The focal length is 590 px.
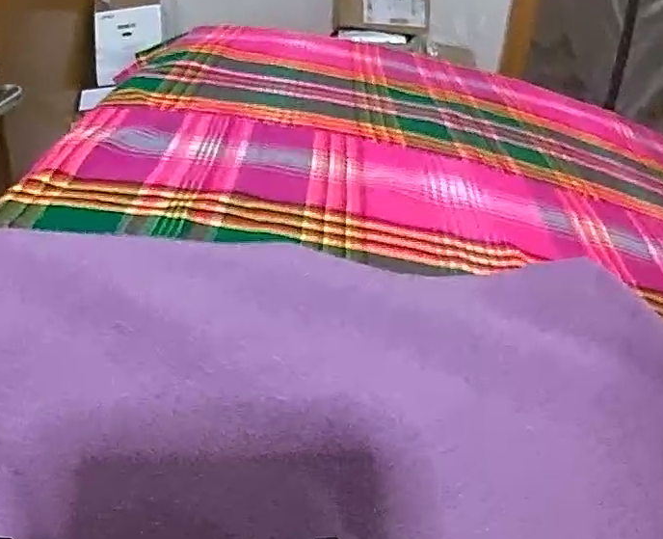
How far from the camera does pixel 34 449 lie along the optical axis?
0.129m

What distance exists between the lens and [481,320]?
201mm

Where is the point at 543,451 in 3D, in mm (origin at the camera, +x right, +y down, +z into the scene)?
(67, 51, 168)

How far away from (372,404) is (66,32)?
123.5cm

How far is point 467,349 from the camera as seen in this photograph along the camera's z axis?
192mm

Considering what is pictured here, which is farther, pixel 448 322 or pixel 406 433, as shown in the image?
pixel 448 322

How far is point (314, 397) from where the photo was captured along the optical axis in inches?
6.47

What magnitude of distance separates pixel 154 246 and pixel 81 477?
0.088m

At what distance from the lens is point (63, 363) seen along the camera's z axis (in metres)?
0.151

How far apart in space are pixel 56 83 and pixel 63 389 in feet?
3.794

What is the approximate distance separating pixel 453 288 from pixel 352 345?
49mm

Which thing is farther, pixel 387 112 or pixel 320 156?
pixel 387 112

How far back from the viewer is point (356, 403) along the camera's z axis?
0.167 meters

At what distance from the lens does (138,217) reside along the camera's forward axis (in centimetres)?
24.9

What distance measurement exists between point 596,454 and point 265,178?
0.662 feet

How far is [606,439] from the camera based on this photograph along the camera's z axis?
17.6 centimetres

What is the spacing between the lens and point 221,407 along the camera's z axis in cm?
15.4

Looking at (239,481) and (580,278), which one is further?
(580,278)

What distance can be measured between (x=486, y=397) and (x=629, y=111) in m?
1.877

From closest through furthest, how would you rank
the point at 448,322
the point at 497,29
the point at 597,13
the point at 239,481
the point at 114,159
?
the point at 239,481, the point at 448,322, the point at 114,159, the point at 497,29, the point at 597,13

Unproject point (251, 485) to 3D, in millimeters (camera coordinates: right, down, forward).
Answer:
(-19, 53, 139)

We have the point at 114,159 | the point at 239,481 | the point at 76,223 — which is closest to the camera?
the point at 239,481

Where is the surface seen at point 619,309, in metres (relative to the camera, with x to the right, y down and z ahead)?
(0.107, 0.009, 0.201)
